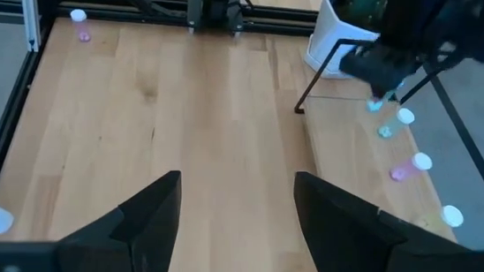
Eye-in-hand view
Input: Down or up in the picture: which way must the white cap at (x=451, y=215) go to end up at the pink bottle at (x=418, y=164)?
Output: up
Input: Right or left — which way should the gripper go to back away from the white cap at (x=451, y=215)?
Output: left
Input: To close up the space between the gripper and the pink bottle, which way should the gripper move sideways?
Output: right
